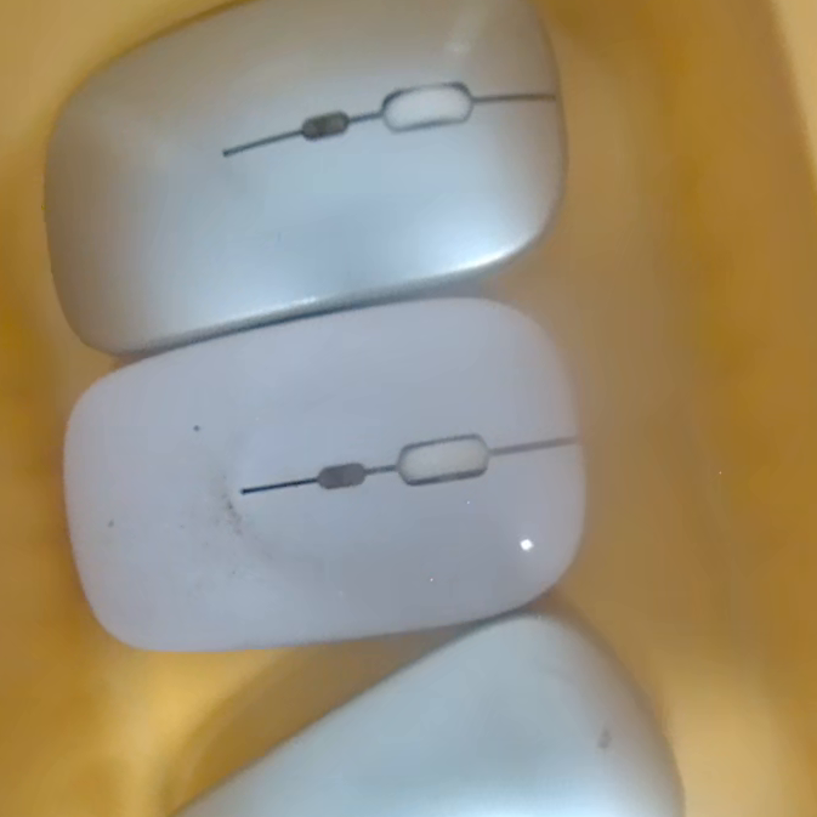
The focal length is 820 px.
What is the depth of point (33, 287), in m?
0.183
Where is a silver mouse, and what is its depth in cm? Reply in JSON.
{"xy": [311, 154], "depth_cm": 14.8}
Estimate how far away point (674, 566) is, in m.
0.160
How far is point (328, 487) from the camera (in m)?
0.151
